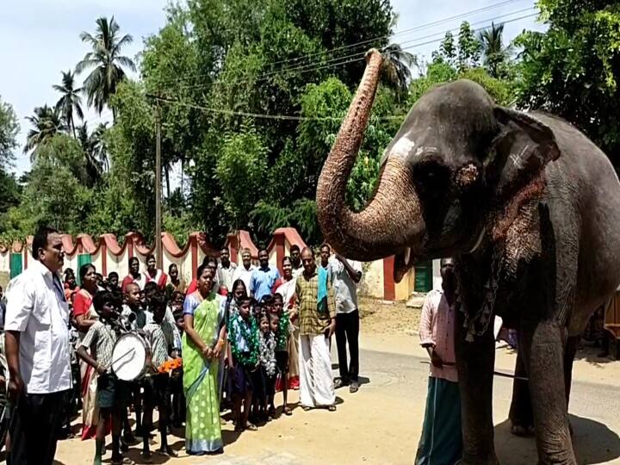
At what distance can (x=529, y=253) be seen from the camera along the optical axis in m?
3.73

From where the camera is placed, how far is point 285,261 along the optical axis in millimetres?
9680

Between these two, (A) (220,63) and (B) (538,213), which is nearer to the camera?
(B) (538,213)

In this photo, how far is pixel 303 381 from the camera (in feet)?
24.6

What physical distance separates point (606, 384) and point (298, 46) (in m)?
14.7

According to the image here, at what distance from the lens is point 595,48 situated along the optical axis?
882 cm

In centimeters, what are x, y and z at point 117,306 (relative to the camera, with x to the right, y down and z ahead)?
(-166, 63, 581)

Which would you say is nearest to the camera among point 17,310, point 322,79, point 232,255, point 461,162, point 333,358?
point 461,162

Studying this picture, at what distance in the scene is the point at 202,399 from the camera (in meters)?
5.80

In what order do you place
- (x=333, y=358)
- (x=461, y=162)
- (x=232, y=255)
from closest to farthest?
(x=461, y=162) → (x=333, y=358) → (x=232, y=255)

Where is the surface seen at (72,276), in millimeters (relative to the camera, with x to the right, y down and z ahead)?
(-3478, 650, 9898)

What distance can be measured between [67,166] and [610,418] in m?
33.1

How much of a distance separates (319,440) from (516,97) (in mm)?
6053

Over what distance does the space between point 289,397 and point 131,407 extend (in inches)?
73.1

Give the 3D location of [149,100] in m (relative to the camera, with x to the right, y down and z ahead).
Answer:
(-5.72, -4.71, 24.06)

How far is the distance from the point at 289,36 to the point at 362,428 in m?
15.9

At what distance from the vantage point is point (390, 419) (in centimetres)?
686

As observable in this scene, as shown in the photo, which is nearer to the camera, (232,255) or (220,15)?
(232,255)

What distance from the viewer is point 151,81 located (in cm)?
2403

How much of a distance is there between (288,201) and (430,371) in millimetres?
15693

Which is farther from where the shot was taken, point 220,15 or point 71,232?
point 71,232

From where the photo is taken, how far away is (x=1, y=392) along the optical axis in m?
5.72

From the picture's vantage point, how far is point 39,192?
105 ft
